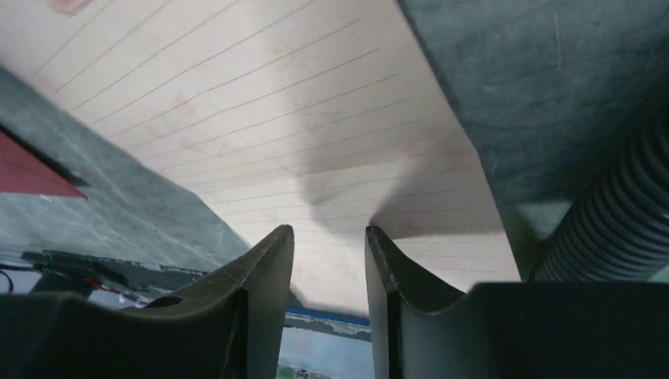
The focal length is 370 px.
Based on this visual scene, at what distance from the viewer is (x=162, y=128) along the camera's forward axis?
5.80 inches

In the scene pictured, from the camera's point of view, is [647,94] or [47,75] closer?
[647,94]

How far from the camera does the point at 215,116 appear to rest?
0.130m

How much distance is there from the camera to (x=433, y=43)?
8.3 centimetres

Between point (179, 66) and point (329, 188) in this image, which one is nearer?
point (179, 66)

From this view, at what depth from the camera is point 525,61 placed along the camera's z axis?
7.9cm

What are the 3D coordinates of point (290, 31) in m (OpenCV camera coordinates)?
(-0.011, -0.039, 0.091)

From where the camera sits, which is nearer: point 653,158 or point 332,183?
point 653,158

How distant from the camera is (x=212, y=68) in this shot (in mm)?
111

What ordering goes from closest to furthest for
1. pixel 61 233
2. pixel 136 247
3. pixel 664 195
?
pixel 664 195 → pixel 136 247 → pixel 61 233

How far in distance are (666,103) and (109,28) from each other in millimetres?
144

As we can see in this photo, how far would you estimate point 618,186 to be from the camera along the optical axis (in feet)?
0.278

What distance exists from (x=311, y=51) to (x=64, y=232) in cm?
38.1

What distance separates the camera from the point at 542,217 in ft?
0.399

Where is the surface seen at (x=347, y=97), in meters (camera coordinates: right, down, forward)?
(0.004, -0.026, 0.104)

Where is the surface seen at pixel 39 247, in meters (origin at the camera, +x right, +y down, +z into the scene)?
(-0.381, 0.076, 0.484)

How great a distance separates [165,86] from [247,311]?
84 millimetres

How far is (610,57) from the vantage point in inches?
2.87

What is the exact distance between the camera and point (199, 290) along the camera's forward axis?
0.083 metres

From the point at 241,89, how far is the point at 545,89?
84mm

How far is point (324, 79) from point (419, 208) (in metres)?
0.064

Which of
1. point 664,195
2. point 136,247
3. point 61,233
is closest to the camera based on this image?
point 664,195

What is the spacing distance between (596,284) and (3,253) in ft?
2.558
